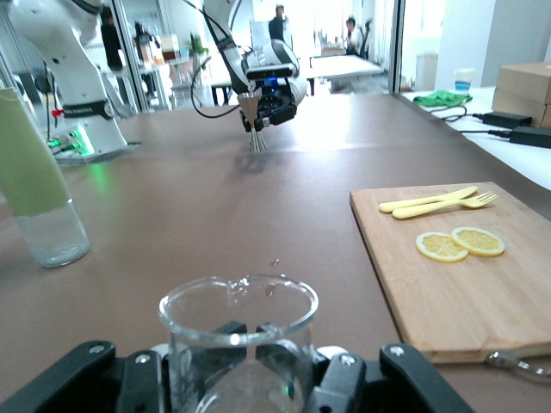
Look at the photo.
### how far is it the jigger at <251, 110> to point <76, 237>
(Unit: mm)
About 456 mm

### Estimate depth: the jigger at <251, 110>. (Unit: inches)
About 30.1 in

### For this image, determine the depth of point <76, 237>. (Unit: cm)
About 47.6 cm

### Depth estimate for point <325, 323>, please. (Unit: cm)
About 33.5 cm

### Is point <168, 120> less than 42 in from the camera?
No

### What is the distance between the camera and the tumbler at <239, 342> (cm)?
About 11.4 cm

